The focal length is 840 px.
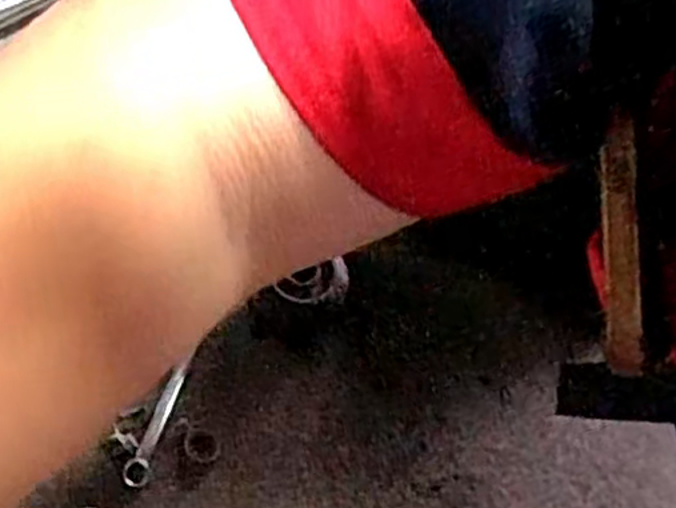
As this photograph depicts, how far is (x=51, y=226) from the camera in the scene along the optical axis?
6.55 inches

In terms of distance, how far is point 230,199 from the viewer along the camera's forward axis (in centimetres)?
19.8

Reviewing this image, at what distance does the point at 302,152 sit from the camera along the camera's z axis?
19.7 cm

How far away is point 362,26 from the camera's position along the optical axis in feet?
0.598

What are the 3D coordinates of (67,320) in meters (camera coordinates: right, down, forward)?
(-0.058, 0.014, 0.173)

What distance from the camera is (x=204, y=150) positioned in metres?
0.188

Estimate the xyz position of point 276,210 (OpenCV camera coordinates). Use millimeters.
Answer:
(-15, -11, 206)

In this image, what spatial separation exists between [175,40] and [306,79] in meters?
0.031

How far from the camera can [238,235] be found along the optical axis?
0.207 meters

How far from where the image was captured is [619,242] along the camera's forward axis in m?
0.254

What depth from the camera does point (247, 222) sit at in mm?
205

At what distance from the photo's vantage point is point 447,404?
2.353ft

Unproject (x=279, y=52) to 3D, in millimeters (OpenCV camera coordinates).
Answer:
(-13, -43, 186)

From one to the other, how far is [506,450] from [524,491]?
0.035 m
